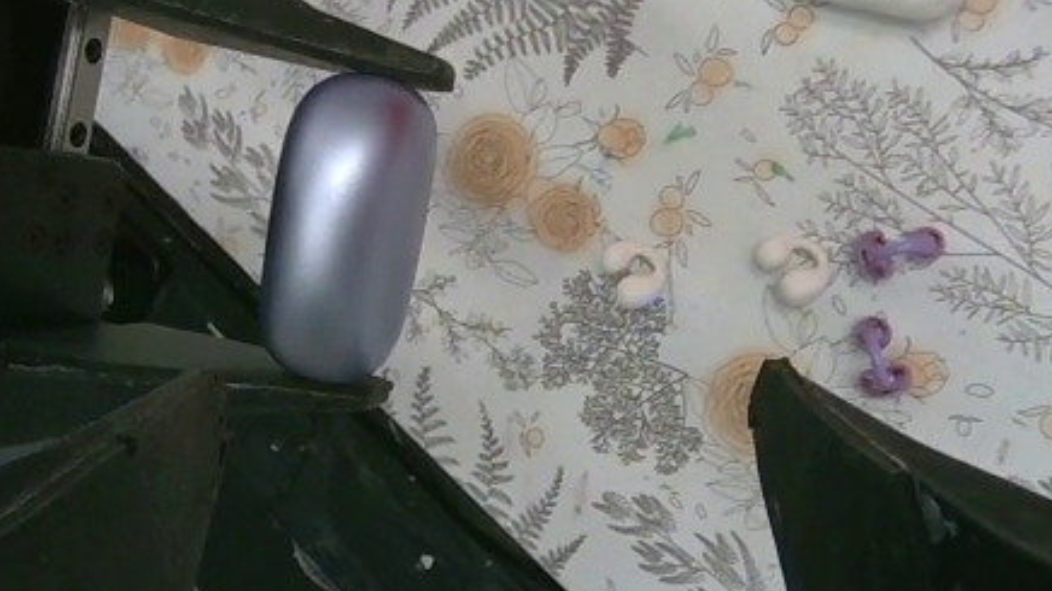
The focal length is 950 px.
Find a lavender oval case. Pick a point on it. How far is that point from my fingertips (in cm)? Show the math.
Where the fingertips would meet: pixel (489, 391), depth ≈ 14.9 cm
Lavender oval case: pixel (360, 148), depth ≈ 17.6 cm
Forward = object depth − fingertip depth = 17.6 − 14.9 = 2.7 cm
Right of the fingertips ≈ -2.4 cm
Down from the fingertips ≈ -4.1 cm
Straight-line distance = √(forward² + right² + down²) = √(2.7² + (-2.4)² + (-4.1)²) = 5.5 cm
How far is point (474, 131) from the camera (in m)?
0.40
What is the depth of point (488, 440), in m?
0.40
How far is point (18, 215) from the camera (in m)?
0.20
